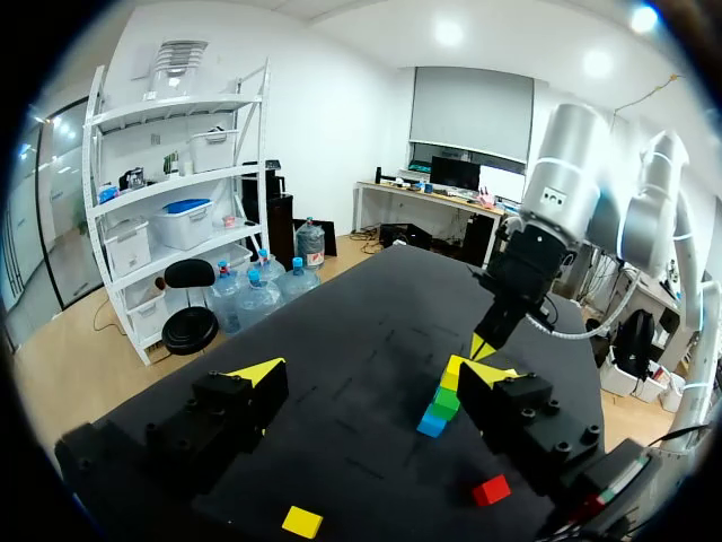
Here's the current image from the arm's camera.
(1) Give me the depth of the point at (445, 209). Give it in meters.
Solution: 2.92 metres
(2) how far is it the point at (326, 465) to the point at (508, 269)
Give it in meters.
Solution: 0.31 metres
(3) how far is the point at (455, 221) from the point at (234, 218) in real life
Give it in meters.
Solution: 2.56 metres
(4) What's the distance between the point at (381, 329) and the point at (445, 209) (meters)?
Solution: 2.82 metres
(5) Can you tell me which is farther away, the point at (326, 465) or the point at (234, 218)?
Solution: The point at (234, 218)
